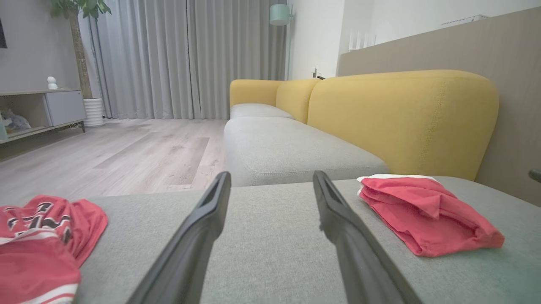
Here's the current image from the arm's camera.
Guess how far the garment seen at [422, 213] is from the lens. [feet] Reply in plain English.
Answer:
Relative to the camera, the garment seen at [422, 213] sits at a depth of 1.0 feet.
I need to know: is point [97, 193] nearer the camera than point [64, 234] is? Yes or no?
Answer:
no
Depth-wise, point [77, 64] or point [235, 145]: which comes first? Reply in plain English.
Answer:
Of point [77, 64] and point [235, 145], nearest the camera position is point [235, 145].
